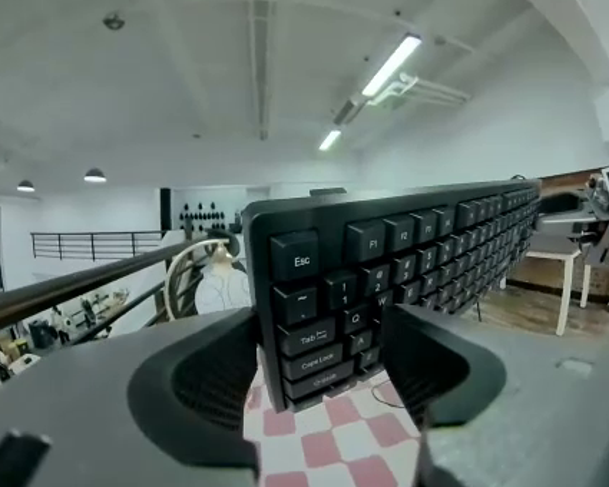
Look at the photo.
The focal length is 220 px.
(1) From where this photo was taken, how far away is point (x=337, y=168)?
A. 3.2 m
B. 28.9 m
C. 6.6 m
D. 13.8 m
Solution: C
(2) Measure point (x=401, y=102) to point (x=337, y=168), straight line.
A. 2.3 m
B. 3.5 m
Solution: B
(3) From the viewpoint of this shot, is point (x=414, y=155) under 2 m away?
A. Yes
B. No
Solution: B
(4) Am I right that point (x=459, y=58) is closer to the camera than point (x=470, y=102), or not?
A. No
B. Yes
Solution: B
(5) Please tell me whether point (x=429, y=49) or point (x=258, y=116) is farther from the camera.
A. point (x=429, y=49)
B. point (x=258, y=116)
Solution: B
